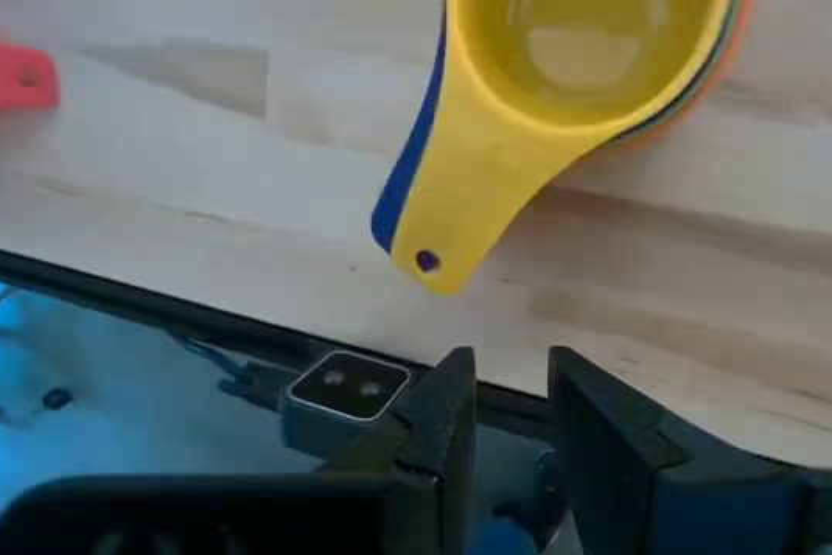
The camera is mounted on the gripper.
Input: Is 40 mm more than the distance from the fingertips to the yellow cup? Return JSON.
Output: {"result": false}
